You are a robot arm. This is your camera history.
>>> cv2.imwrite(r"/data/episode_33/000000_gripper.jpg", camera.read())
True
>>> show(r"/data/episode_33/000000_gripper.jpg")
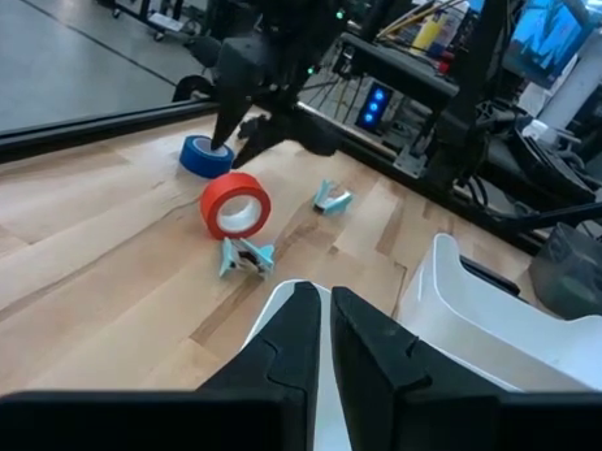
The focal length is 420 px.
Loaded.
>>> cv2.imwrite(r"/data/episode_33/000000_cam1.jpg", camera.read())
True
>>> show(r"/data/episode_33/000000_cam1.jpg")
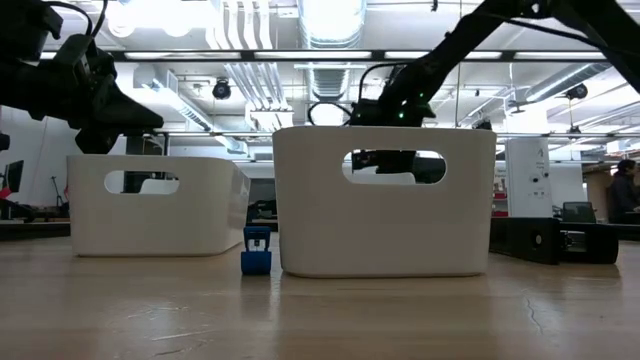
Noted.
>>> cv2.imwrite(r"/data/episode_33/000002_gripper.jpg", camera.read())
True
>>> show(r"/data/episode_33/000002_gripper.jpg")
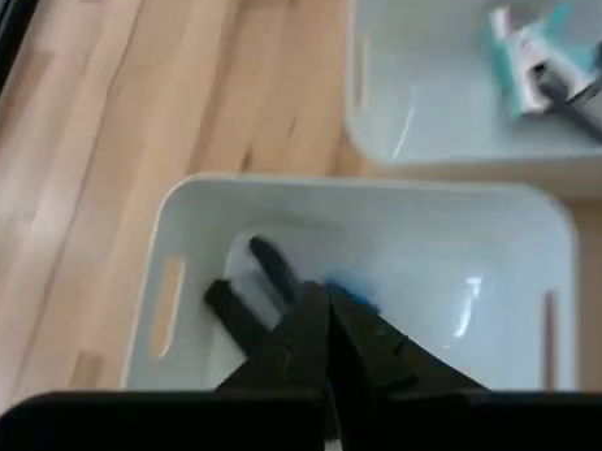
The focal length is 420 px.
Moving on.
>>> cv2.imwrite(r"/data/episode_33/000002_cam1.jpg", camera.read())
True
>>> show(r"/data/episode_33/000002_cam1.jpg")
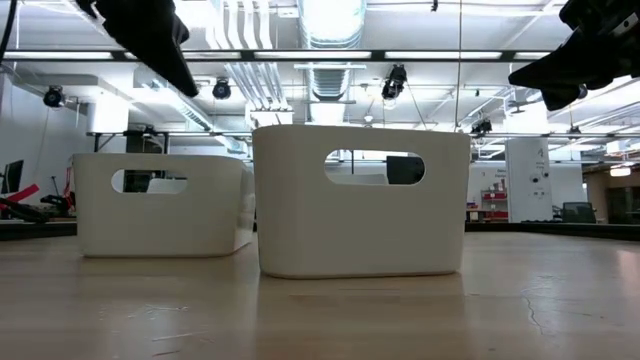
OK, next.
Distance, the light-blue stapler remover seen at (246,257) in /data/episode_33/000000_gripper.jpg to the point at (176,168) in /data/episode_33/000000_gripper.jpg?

5.8 inches

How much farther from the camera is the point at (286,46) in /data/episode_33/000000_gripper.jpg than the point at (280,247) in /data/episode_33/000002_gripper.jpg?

3.8 inches

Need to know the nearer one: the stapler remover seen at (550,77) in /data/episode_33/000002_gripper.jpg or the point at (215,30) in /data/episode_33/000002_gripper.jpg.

the stapler remover seen at (550,77) in /data/episode_33/000002_gripper.jpg

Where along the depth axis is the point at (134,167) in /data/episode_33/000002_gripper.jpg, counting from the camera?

14.2 inches

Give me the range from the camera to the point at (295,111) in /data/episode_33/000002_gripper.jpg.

13.6 inches

